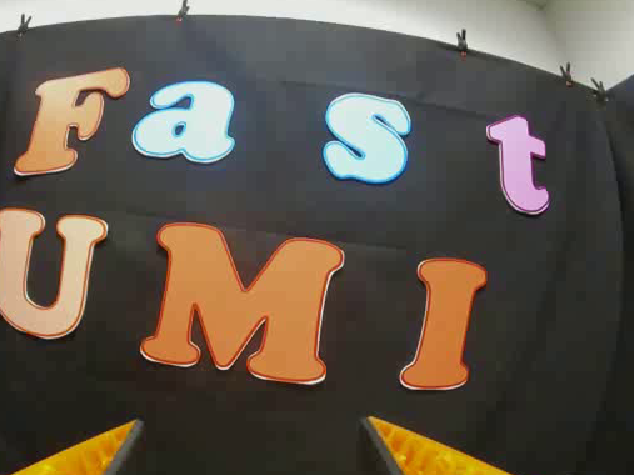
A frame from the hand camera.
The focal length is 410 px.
point (269, 335) or point (483, 153) in front: point (269, 335)
range to point (301, 218) (centimeters): 80
the booth seen at (260, 429) z-depth (centimeters): 70
point (243, 304) observed depth (centimeters): 74
depth reading for point (522, 384) (centimeters): 78
direct distance point (364, 213)–the booth seen at (260, 429) (centimeters): 53
